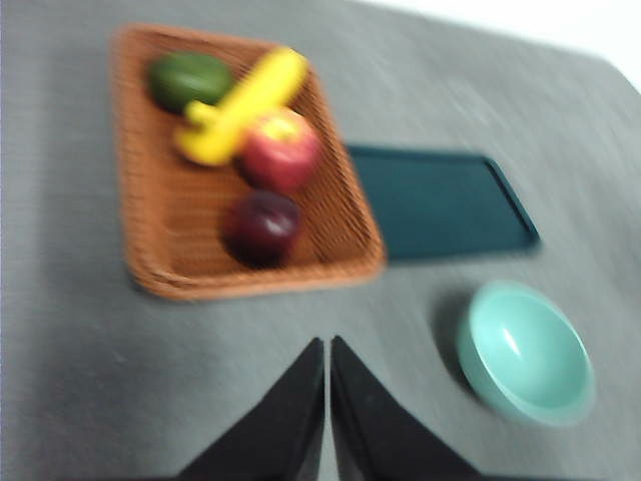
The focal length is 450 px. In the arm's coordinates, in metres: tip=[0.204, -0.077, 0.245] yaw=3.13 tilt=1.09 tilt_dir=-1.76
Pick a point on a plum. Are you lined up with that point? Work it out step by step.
Plum: pixel (261, 225)
Going straight down, the gripper lands: below the image
Error right in the image ~ -0.003 m
Error up in the image ~ 0.179 m
Image right, in the arm's axes = (cos(yaw), sin(yaw)) = (cos(3.13), sin(3.13)) = (-1.000, 0.012)
Image up, in the arm's axes = (-sin(yaw), cos(yaw)) = (-0.012, -1.000)
Move = error right * image right + error up * image up = -0.003 * (-1.000, 0.012) + 0.179 * (-0.012, -1.000) = (0.001, -0.179) m
Target = tip + move = (0.204, -0.077) + (0.001, -0.179) = (0.205, -0.256) m
Distance to move = sqrt(0.001**2 + (-0.179)**2) = 0.179 m
Lined up (within 0.02 m)? 0.179 >= 0.02, so no
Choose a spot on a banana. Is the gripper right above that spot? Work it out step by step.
Banana: pixel (239, 105)
Going straight down, the gripper lands: below the image
Error right in the image ~ -0.038 m
Error up in the image ~ 0.315 m
Image right, in the arm's axes = (cos(yaw), sin(yaw)) = (cos(3.13), sin(3.13)) = (-1.000, 0.012)
Image up, in the arm's axes = (-sin(yaw), cos(yaw)) = (-0.012, -1.000)
Move = error right * image right + error up * image up = -0.038 * (-1.000, 0.012) + 0.315 * (-0.012, -1.000) = (0.034, -0.315) m
Target = tip + move = (0.204, -0.077) + (0.034, -0.315) = (0.238, -0.392) m
Distance to move = sqrt(0.034**2 + (-0.315)**2) = 0.317 m
Lined up (within 0.02 m)? 0.317 >= 0.02, so no
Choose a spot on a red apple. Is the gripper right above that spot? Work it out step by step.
Red apple: pixel (281, 149)
Going straight down, the gripper lands: below the image
Error right in the image ~ 0.004 m
Error up in the image ~ 0.256 m
Image right, in the arm's axes = (cos(yaw), sin(yaw)) = (cos(3.13), sin(3.13)) = (-1.000, 0.012)
Image up, in the arm's axes = (-sin(yaw), cos(yaw)) = (-0.012, -1.000)
Move = error right * image right + error up * image up = 0.004 * (-1.000, 0.012) + 0.256 * (-0.012, -1.000) = (-0.007, -0.256) m
Target = tip + move = (0.204, -0.077) + (-0.007, -0.256) = (0.197, -0.333) m
Distance to move = sqrt((-0.007)**2 + (-0.256)**2) = 0.256 m
Lined up (within 0.02 m)? 0.256 >= 0.02, so no
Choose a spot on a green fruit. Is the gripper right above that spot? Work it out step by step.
Green fruit: pixel (187, 79)
Going straight down, the gripper lands: below the image
Error right in the image ~ -0.089 m
Error up in the image ~ 0.333 m
Image right, in the arm's axes = (cos(yaw), sin(yaw)) = (cos(3.13), sin(3.13)) = (-1.000, 0.012)
Image up, in the arm's axes = (-sin(yaw), cos(yaw)) = (-0.012, -1.000)
Move = error right * image right + error up * image up = -0.089 * (-1.000, 0.012) + 0.333 * (-0.012, -1.000) = (0.085, -0.334) m
Target = tip + move = (0.204, -0.077) + (0.085, -0.334) = (0.289, -0.411) m
Distance to move = sqrt(0.085**2 + (-0.334)**2) = 0.345 m
Lined up (within 0.02 m)? 0.345 >= 0.02, so no
